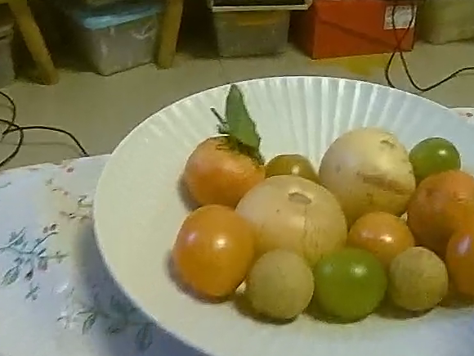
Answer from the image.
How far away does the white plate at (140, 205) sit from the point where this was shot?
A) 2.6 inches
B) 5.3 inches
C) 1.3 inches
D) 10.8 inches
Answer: D)
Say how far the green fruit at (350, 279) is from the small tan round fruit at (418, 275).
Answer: 1.1 inches.
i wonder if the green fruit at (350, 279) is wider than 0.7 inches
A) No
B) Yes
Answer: B)
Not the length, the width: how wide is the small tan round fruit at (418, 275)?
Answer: 1.0 inches.
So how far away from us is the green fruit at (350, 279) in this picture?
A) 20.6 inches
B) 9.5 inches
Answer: B)
